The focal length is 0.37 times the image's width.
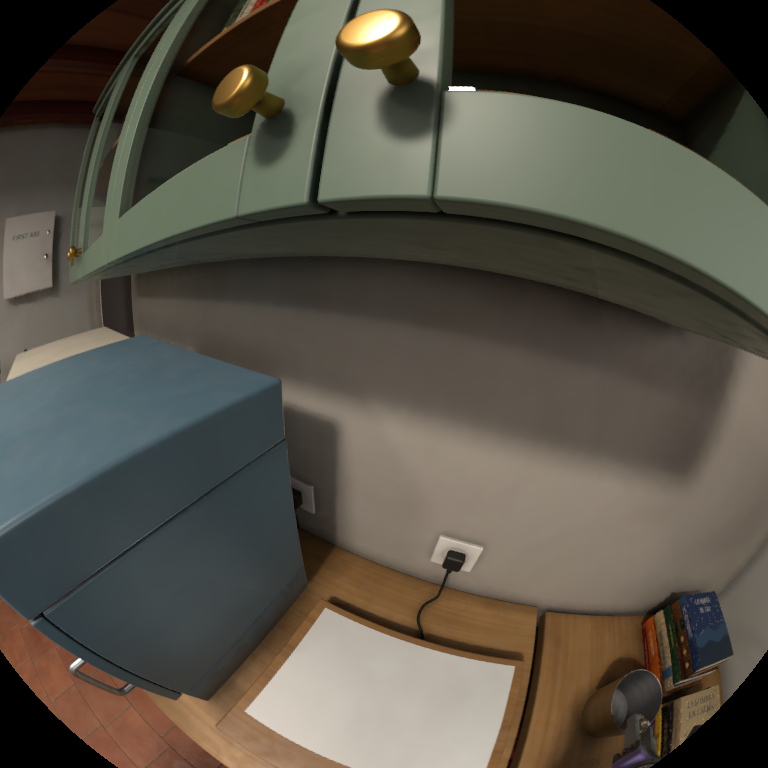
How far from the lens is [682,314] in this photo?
11.7 centimetres

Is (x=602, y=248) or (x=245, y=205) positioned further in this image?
(x=245, y=205)

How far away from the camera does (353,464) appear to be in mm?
473

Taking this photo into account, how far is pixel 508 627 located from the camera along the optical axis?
0.381 meters

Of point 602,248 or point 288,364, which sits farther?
point 288,364

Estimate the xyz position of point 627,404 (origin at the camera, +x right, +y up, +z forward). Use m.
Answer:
(0.316, -0.027, 0.269)

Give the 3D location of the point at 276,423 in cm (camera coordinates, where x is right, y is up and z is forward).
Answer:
(-12.2, -4.5, 30.3)

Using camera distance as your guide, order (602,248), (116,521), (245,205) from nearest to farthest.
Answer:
1. (602,248)
2. (245,205)
3. (116,521)

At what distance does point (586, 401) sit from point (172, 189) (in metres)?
0.464

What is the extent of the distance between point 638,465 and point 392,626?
50.9cm

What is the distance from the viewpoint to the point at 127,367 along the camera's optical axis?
0.273m

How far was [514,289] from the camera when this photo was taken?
29.4 cm

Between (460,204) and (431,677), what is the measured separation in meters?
0.562

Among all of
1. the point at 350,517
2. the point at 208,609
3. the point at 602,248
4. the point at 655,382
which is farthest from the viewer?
the point at 350,517

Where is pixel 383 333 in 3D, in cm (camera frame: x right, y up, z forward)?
(-0.1, 6.8, 37.7)

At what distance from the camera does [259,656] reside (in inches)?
11.55

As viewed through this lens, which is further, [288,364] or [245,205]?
[288,364]

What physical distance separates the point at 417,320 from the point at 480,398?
5.11 inches

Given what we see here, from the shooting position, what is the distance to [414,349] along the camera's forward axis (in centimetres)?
36.7

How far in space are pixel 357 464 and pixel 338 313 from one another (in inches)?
9.94

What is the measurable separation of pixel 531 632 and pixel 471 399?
0.526 meters

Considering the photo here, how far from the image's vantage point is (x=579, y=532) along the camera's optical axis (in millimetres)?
342

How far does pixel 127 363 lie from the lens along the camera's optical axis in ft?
0.936
